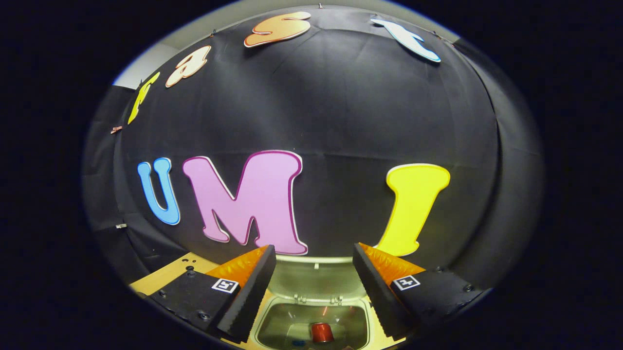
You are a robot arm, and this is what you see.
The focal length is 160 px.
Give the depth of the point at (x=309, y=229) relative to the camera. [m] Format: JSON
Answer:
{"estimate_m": 0.341}
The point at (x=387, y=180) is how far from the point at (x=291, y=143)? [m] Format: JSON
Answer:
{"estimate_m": 0.200}
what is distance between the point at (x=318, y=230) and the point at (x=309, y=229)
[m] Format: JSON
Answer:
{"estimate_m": 0.020}
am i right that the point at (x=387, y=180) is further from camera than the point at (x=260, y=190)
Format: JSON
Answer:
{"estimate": false}
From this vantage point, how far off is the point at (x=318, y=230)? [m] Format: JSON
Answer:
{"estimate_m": 0.340}
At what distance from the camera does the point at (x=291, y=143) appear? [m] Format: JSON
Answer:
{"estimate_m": 0.288}
